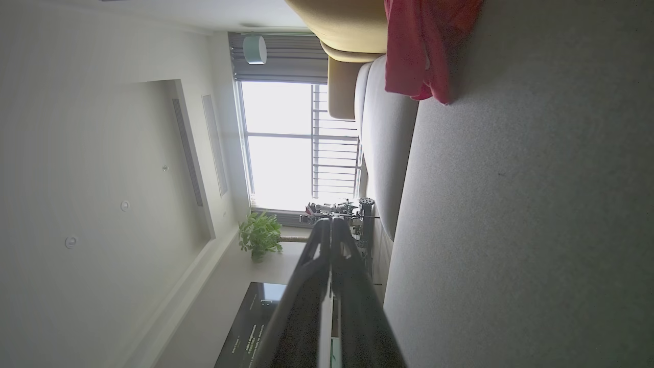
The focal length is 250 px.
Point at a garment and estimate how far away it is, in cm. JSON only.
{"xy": [430, 23], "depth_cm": 23.3}
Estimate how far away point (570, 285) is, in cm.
12.6
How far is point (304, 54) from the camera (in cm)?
346.5
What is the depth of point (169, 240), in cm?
303.8
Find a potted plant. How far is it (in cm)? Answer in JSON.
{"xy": [259, 229], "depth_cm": 398.5}
